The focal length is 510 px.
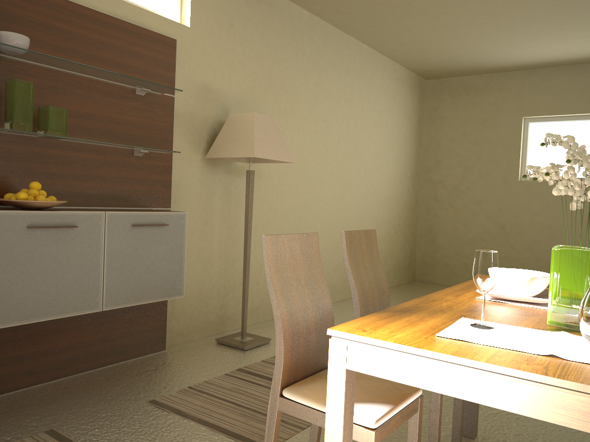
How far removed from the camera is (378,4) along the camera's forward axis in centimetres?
474

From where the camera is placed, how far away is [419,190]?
7596mm

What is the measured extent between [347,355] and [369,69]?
17.1ft

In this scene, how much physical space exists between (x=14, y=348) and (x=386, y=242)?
484cm

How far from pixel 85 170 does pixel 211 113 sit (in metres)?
1.22

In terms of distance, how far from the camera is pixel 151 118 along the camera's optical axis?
351cm

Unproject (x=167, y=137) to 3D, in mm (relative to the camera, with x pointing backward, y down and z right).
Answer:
(-3636, -597, -908)

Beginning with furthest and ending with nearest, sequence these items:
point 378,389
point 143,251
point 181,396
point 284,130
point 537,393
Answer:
point 284,130, point 143,251, point 181,396, point 378,389, point 537,393

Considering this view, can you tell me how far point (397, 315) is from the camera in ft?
5.45

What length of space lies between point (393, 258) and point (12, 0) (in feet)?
17.7

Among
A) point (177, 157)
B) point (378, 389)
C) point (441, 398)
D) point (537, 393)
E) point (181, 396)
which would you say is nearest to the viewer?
point (537, 393)

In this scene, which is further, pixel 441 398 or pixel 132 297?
pixel 132 297

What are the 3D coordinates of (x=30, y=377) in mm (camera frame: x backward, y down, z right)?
(-2938, 900, -1519)

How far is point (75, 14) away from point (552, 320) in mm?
2970

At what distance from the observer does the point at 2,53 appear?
2.62 m

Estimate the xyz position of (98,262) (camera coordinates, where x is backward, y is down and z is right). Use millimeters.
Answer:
(-2861, 231, -1102)

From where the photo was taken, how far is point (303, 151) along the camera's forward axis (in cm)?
508

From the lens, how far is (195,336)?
4.04 meters

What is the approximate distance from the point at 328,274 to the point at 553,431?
3155mm

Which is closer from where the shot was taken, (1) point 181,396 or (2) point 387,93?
(1) point 181,396

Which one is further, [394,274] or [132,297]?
[394,274]

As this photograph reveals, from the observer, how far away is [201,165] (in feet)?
13.1

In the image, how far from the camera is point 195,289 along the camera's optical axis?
401cm
